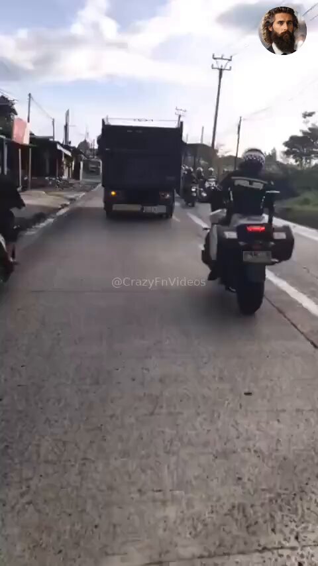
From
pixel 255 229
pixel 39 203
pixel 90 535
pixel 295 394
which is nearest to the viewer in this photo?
pixel 90 535

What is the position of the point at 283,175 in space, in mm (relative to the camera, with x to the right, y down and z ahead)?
(11502, -9907, 56219)

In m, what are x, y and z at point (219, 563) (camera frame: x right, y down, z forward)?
(0.26, 1.20, 2.60)

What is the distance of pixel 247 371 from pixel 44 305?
300cm

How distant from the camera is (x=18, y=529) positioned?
9.09ft

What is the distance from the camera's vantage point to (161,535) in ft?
9.06

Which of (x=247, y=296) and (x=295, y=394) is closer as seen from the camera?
(x=295, y=394)

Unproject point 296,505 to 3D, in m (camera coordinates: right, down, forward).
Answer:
(0.69, 1.12, 3.05)

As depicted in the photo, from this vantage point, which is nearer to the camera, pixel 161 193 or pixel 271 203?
pixel 271 203

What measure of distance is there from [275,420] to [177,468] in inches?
37.6

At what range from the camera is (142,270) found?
32.0ft

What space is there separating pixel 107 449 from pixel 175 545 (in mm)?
966

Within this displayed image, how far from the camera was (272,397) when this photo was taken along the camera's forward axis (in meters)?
4.43

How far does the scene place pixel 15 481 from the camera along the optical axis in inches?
125

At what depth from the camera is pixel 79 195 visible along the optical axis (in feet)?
119

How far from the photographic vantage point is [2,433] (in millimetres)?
3740

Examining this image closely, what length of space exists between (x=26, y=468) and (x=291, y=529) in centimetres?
143

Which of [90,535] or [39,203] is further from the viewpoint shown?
[39,203]

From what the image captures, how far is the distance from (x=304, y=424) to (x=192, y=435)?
779 mm

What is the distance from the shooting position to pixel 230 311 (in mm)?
7082

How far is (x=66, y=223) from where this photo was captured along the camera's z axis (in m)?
17.9

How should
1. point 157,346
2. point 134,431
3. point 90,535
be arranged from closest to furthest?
point 90,535 < point 134,431 < point 157,346

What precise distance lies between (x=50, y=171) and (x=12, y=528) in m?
54.9
